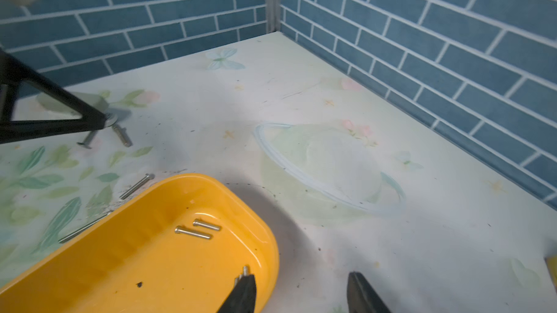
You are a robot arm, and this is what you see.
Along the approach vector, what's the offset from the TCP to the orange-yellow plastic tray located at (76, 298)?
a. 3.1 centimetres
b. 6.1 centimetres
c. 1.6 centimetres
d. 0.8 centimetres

b.

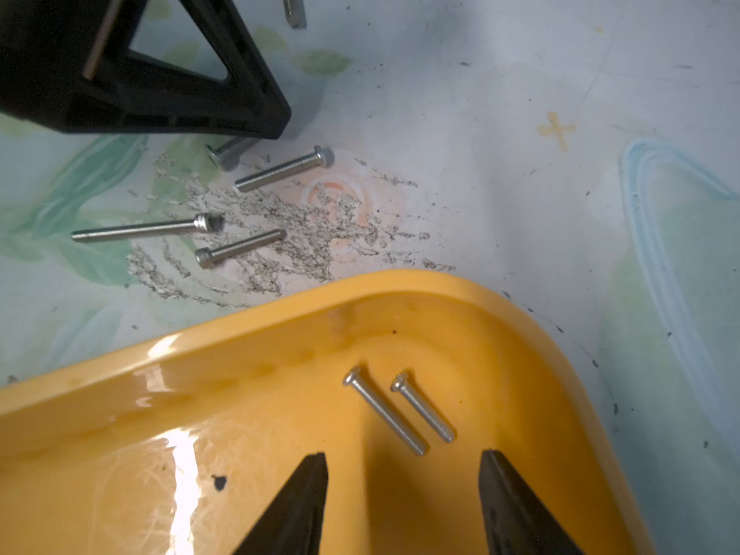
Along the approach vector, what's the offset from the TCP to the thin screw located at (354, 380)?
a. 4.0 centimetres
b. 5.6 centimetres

a.

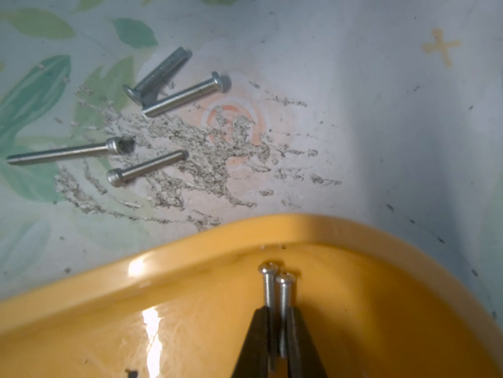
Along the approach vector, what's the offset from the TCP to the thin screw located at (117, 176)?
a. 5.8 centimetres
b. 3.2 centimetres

b.

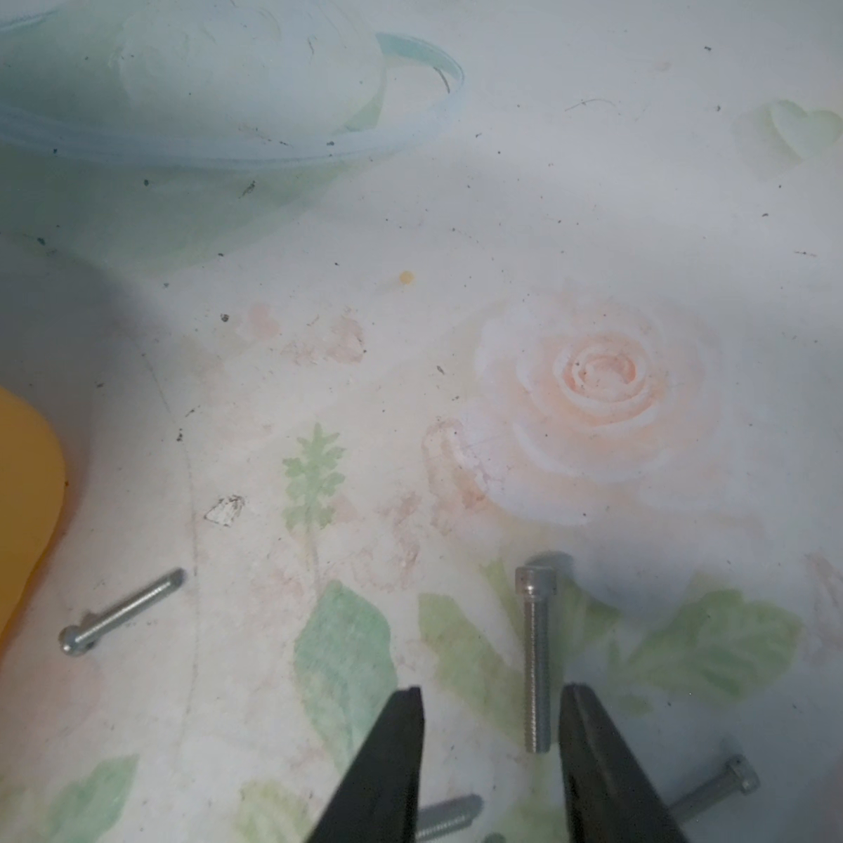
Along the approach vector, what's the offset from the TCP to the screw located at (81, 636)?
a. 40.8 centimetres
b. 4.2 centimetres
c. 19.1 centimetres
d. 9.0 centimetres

b.

